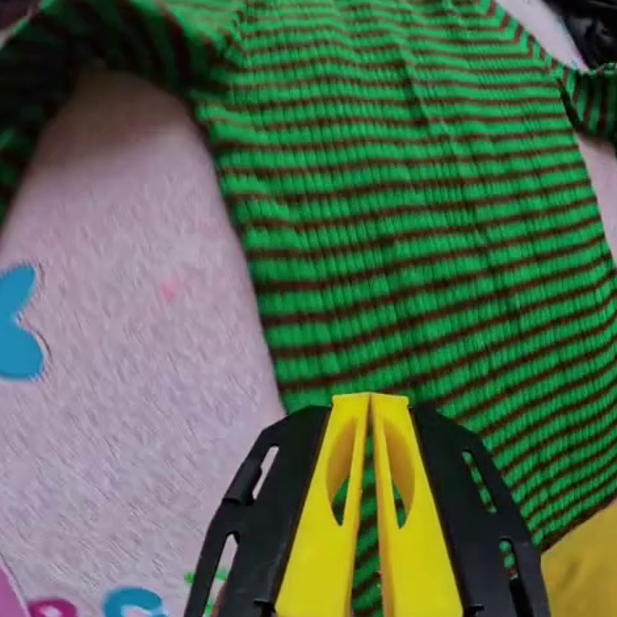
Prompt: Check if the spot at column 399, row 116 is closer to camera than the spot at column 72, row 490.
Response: No

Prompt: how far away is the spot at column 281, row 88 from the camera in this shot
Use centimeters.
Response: 22.9 centimetres, roughly.

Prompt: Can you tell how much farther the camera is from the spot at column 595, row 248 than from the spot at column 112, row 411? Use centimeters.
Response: by 8.8 centimetres

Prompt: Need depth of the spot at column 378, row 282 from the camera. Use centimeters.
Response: Its depth is about 21.7 centimetres.

